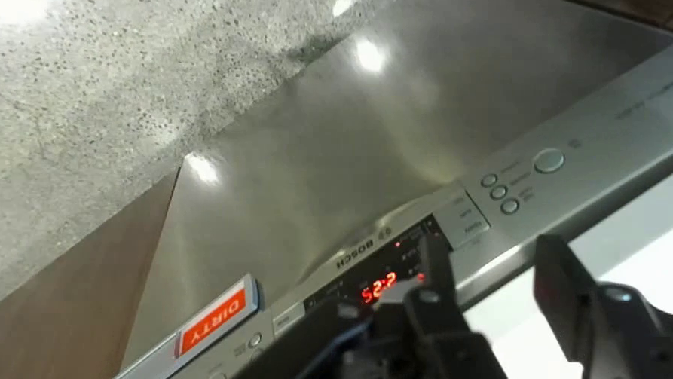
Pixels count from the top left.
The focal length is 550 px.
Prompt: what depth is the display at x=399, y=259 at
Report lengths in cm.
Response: 39.1

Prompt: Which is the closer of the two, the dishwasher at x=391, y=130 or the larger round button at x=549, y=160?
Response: larger round button

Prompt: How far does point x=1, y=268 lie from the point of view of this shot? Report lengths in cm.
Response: 122.3

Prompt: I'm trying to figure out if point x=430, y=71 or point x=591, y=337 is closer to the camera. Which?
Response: point x=591, y=337

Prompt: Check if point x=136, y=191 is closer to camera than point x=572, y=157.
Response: No

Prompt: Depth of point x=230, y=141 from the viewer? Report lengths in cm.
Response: 98.5

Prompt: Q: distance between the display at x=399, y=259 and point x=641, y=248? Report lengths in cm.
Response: 16.0

